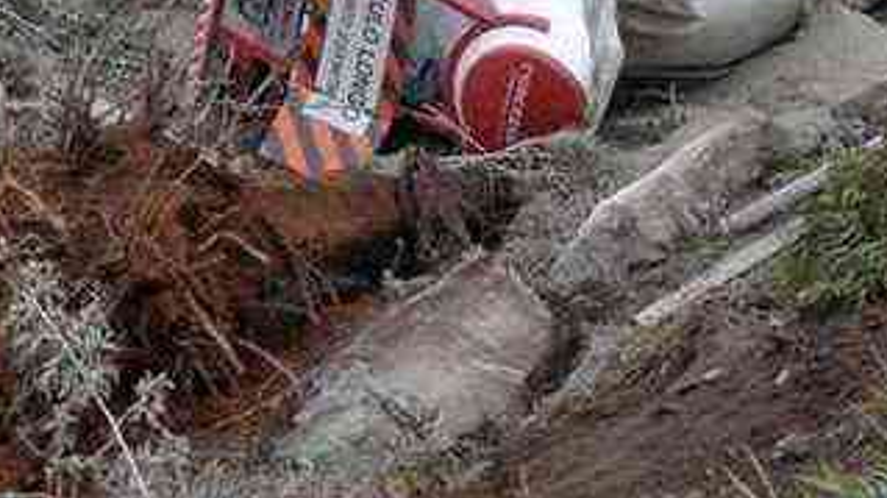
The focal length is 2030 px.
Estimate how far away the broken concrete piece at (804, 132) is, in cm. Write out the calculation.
Opposite edges: (771, 129), (838, 129)
Physical span ~ 32.6 cm
Apparent span = 838 - 771 = 67 px
Depth = focal length * physical span / apparent span = 2030 * 32.6 / 67 = 987.7 cm
